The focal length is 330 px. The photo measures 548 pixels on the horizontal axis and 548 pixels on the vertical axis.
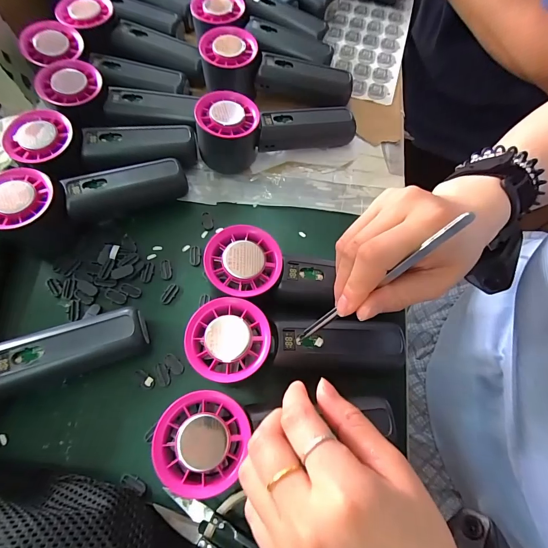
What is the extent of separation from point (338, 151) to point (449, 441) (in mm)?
294

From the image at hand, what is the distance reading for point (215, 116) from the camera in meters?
0.293

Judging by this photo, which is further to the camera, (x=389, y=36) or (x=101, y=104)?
(x=389, y=36)

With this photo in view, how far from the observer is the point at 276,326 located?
0.786ft

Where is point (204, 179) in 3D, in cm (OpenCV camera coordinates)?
(-7.1, -9.7, 33.8)

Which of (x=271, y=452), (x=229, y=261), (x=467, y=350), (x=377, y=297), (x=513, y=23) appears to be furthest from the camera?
(x=513, y=23)

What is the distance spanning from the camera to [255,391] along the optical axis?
0.802 ft

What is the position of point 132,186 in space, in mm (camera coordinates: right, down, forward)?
(-124, -77, 290)

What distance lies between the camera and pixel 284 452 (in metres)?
0.155

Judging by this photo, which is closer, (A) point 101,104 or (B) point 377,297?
(B) point 377,297

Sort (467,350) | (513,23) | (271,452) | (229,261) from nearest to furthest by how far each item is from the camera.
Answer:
(271,452) < (229,261) < (467,350) < (513,23)

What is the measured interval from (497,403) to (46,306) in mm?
386

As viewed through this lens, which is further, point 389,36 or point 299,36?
point 389,36

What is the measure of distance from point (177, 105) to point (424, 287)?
0.955ft

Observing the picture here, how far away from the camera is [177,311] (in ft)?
0.932

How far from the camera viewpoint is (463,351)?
302 millimetres

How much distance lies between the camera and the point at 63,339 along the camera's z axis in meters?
0.239

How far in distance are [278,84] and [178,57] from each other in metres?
0.112

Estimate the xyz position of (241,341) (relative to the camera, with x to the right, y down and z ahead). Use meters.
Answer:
(-0.022, 0.046, 0.224)

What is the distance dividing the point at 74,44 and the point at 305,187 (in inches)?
10.79

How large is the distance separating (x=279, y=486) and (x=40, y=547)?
145mm

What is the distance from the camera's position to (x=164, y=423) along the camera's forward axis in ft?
0.661

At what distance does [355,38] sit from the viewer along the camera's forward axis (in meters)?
0.419
